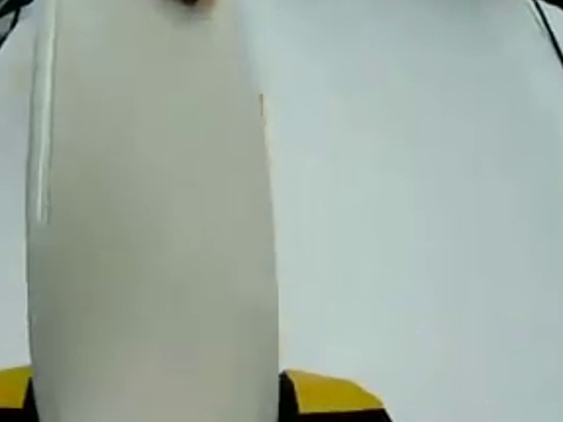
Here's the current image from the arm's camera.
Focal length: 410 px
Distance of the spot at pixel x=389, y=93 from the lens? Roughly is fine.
284 millimetres
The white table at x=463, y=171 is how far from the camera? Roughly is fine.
258 millimetres
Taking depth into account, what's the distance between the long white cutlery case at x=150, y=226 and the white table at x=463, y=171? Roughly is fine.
233 millimetres
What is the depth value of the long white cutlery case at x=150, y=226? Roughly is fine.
83 millimetres
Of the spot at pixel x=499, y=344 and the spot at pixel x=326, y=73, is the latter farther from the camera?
yes
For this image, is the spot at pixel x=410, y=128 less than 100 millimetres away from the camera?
no
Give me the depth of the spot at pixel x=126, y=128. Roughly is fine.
82 millimetres
